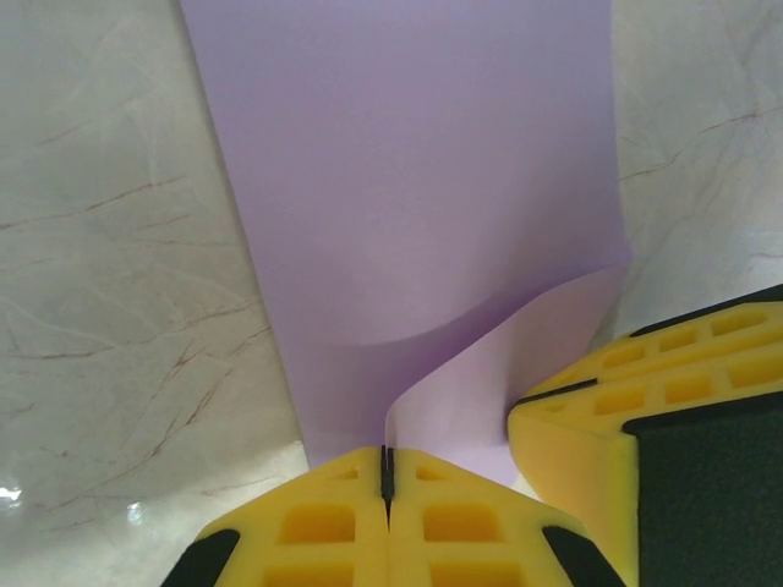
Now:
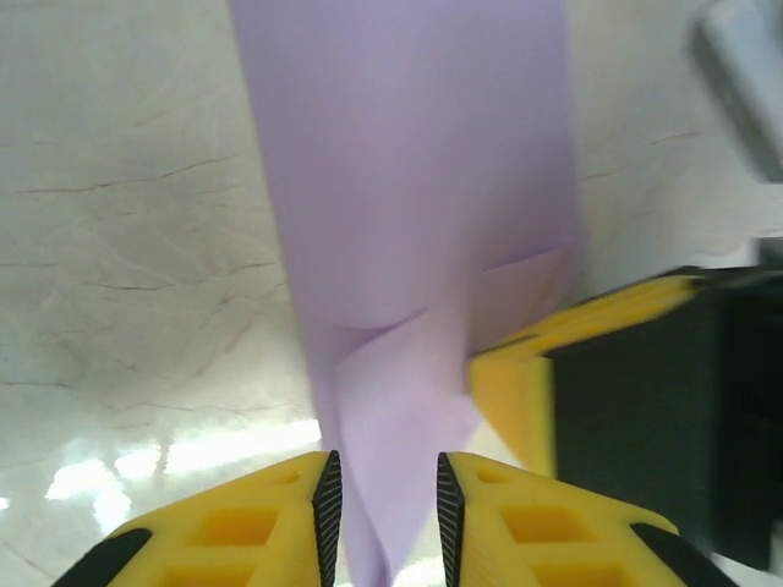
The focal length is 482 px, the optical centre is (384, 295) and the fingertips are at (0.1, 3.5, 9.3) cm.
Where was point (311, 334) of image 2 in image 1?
[297, 392]
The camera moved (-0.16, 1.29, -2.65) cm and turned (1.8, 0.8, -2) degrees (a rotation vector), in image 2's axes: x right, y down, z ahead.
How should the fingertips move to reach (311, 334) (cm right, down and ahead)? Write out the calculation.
Match in image 1: (297, 392)
Lens distortion: small
Without the rotation = (297, 392) rotated by (-1.8, -0.8, 2) degrees = (286, 405)
Shift in y = 405 - 334 = 71 px
Pixels from centre = 405 - 295 = 110 px
Depth = (focal length × move down - pixels from centre × move ahead) / shift = (482 × 1.29 - 110 × (-2.65)) / 71 = (621.78 - (-291.5)) / 71 = 913.28 / 71 = 12.9 cm
Right of the camera = (x - centre x) × depth / focal length = (311 - 384) × 12.9 / 482 = -2.0 cm
Down from the camera = (y - centre y) × depth / focal length = (334 - 295) × 12.9 / 482 = 1.0 cm
From the fingertips = (right, down, depth) - fingertips = (-2.0, 1.0, 12.9) - (0.1, 3.5, 9.3) = (-2.1, -2.5, 3.6) cm
If I closed now, would that point be between the fingertips? no
